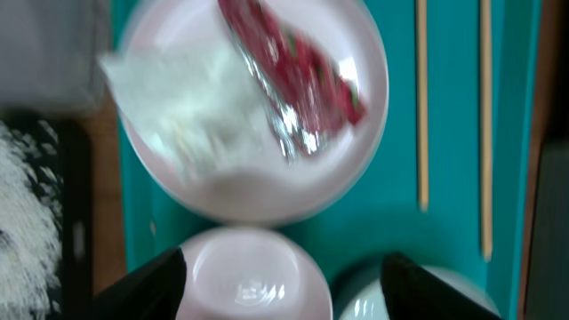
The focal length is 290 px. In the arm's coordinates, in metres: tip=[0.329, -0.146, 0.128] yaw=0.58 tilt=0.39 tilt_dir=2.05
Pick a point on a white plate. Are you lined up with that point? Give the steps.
White plate: pixel (273, 194)
Spot straight below the gripper: (276, 194)
Gap right in the image ≈ -0.003 m
Gap up in the image ≈ -0.001 m
Image right, in the arm's axes = (cos(yaw), sin(yaw)) = (cos(0.58), sin(0.58)) = (0.836, 0.548)
Image up, in the arm's axes = (-sin(yaw), cos(yaw)) = (-0.548, 0.836)
Move = gap right × image right + gap up × image up = -0.003 × (0.836, 0.548) + (-0.001) × (-0.548, 0.836) = (-0.002, -0.002) m
Goal = tip + move = (0.329, -0.146) + (-0.002, -0.002) = (0.327, -0.148) m
Distance to move = √((-0.002)² + (-0.002)²) = 0.003 m
Lined up (within 0.02 m)? 0.003 < 0.02, so yes
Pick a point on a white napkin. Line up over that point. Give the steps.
White napkin: pixel (190, 99)
Spot straight below the gripper: (276, 194)
Gap right in the image ≈ -0.061 m
Gap up in the image ≈ 0.069 m
Image right, in the arm's axes = (cos(yaw), sin(yaw)) = (cos(0.58), sin(0.58)) = (0.836, 0.548)
Image up, in the arm's axes = (-sin(yaw), cos(yaw)) = (-0.548, 0.836)
Move = gap right × image right + gap up × image up = -0.061 × (0.836, 0.548) + 0.069 × (-0.548, 0.836) = (-0.089, 0.024) m
Goal = tip + move = (0.329, -0.146) + (-0.089, 0.024) = (0.240, -0.122) m
Distance to move = √((-0.089)² + 0.024²) = 0.092 m
Lined up before the move (within 0.02 m)? 0.092 ≥ 0.02, so no
